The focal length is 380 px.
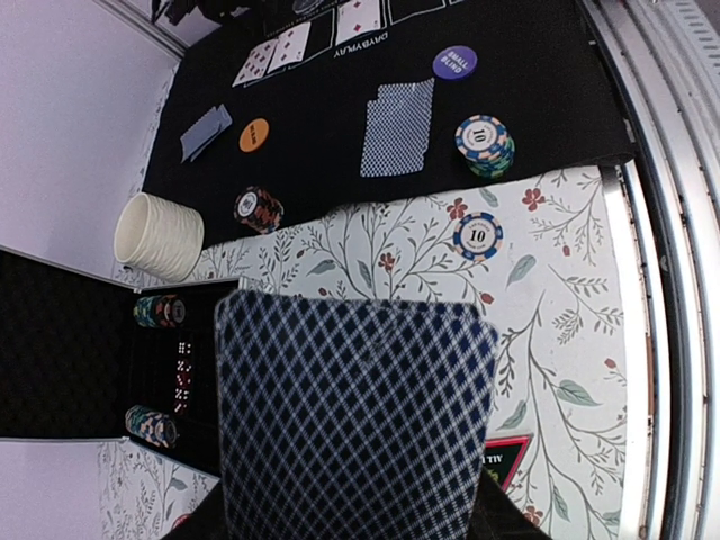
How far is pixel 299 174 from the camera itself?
1.305 feet

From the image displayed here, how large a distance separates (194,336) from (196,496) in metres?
0.19

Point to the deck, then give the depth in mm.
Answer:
(354, 416), 53 mm

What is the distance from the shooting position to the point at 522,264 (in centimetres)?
26.7

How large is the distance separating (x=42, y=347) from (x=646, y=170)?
2.004 feet

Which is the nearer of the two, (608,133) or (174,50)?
(608,133)

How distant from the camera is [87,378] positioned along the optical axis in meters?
0.37

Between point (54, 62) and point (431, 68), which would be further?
point (54, 62)

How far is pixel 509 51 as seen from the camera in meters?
0.31

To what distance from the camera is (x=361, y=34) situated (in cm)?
41.7

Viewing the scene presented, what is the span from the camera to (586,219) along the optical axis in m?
0.25

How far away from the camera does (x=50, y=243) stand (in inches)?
18.98

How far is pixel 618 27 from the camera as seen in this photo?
262mm

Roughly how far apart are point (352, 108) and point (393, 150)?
86mm

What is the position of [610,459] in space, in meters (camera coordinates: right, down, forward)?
(0.172, 0.132, 0.198)

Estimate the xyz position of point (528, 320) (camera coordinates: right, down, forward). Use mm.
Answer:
(123, 39, 254)

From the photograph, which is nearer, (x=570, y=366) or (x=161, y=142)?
(x=570, y=366)

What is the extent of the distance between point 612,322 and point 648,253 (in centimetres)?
6.8
